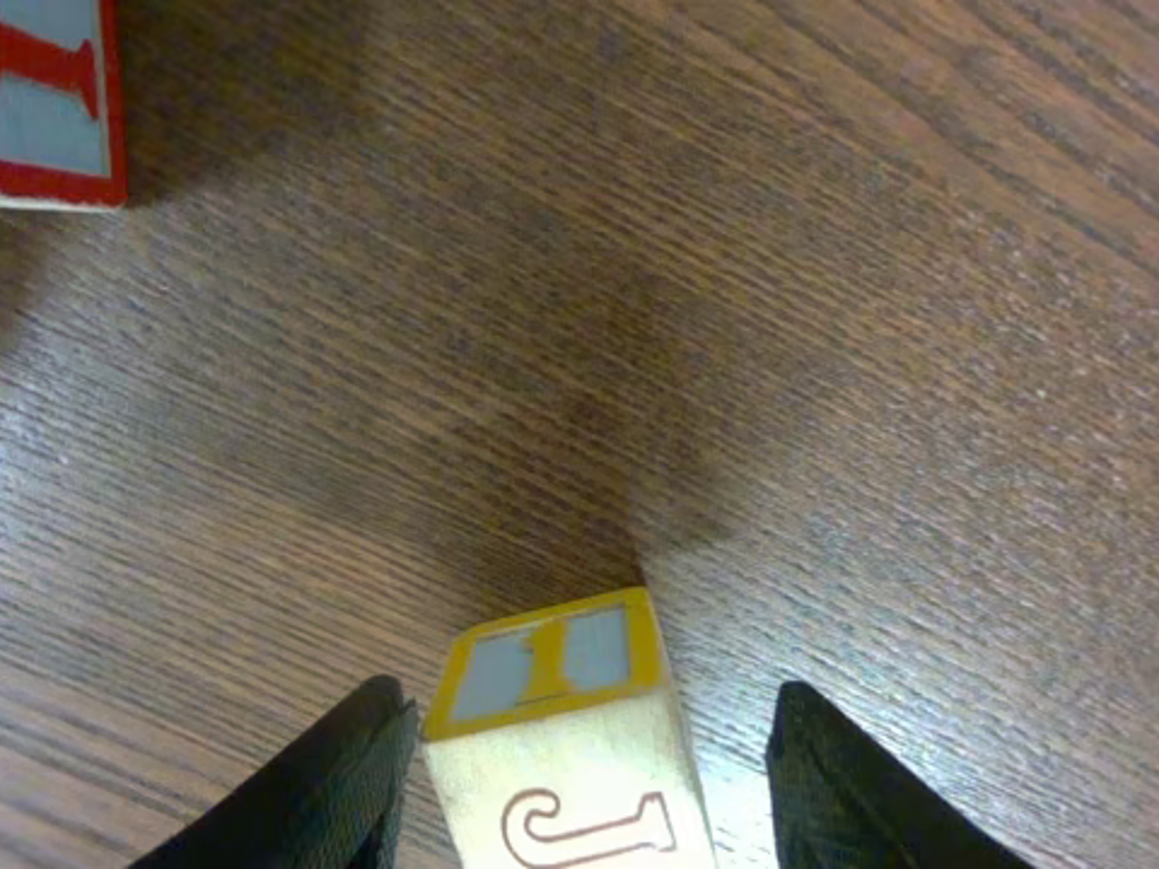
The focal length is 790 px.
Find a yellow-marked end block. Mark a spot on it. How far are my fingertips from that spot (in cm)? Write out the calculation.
Where the fingertips would meet: pixel (583, 720), depth ≈ 9.5 cm
Yellow-marked end block: pixel (556, 735), depth ≈ 8.8 cm
Forward = object depth − fingertip depth = 8.8 − 9.5 = -0.7 cm
Right of the fingertips ≈ -0.3 cm
Down from the fingertips ≈ -0.1 cm
Distance = √(forward² + right² + down²) = √((-0.7)² + (-0.3)² + (-0.1)²) = 0.8 cm
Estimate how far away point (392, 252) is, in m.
0.109
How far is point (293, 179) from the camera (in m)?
0.107
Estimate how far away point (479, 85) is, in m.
0.104
